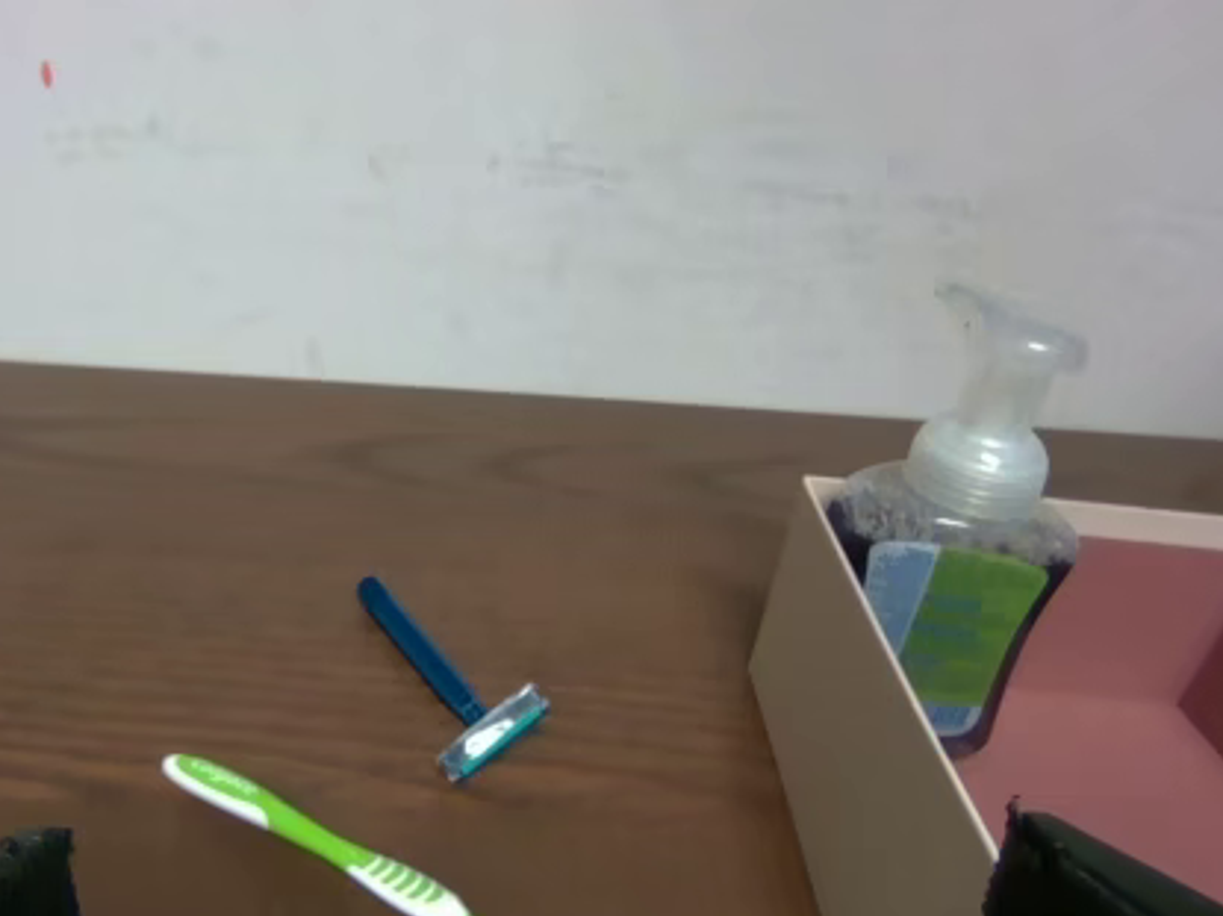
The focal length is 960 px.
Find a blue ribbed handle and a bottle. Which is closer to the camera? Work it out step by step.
Blue ribbed handle: pixel (428, 661), depth ≈ 36.9 cm
Bottle: pixel (959, 543), depth ≈ 30.5 cm
Compare the depths: 30.5 < 36.9
Answer: bottle
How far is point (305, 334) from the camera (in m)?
0.591
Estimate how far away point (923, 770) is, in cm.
23.4
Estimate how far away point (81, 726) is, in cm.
33.2
